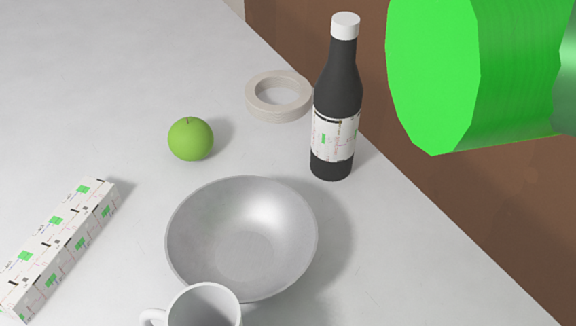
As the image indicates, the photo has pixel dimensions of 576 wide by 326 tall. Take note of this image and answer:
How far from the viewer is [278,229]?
579mm

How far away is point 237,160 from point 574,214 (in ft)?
1.928

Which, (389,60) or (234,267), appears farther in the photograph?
(234,267)

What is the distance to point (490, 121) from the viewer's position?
0.679 ft

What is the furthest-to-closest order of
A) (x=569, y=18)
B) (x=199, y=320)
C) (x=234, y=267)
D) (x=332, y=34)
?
1. (x=234, y=267)
2. (x=332, y=34)
3. (x=199, y=320)
4. (x=569, y=18)

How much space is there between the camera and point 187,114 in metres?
0.742

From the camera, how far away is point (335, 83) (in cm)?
53.5

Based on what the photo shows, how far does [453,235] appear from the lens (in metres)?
0.586

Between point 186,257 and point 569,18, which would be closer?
point 569,18

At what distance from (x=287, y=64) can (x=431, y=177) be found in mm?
485

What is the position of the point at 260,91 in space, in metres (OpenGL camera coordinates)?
(-0.046, 0.120, -0.779)

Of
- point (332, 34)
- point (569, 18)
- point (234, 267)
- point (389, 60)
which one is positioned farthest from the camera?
point (234, 267)

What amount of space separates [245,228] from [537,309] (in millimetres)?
347

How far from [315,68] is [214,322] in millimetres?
1034

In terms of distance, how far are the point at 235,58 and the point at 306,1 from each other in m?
0.536

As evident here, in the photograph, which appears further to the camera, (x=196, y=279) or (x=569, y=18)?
(x=196, y=279)

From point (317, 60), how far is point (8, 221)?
963 millimetres

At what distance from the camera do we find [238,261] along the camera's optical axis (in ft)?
1.818

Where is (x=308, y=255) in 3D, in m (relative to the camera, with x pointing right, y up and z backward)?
(0.022, -0.103, -0.520)

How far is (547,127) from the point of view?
224 millimetres

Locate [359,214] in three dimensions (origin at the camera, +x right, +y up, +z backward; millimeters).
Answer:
(93, -67, -608)

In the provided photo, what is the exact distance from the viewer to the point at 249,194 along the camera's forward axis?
590 millimetres

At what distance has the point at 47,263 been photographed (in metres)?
0.511
